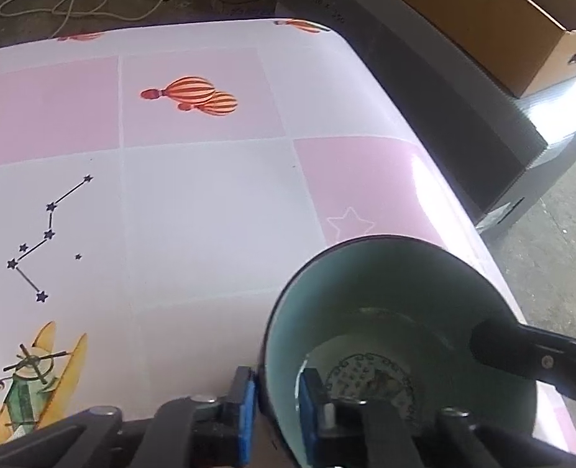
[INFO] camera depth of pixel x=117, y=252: 22 centimetres.
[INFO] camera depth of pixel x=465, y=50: 56 centimetres.
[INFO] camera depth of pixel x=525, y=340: 15 centimetres.
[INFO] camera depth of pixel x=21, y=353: 18 centimetres.
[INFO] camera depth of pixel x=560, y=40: 44 centimetres.
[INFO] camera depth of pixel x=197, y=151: 26 centimetres.
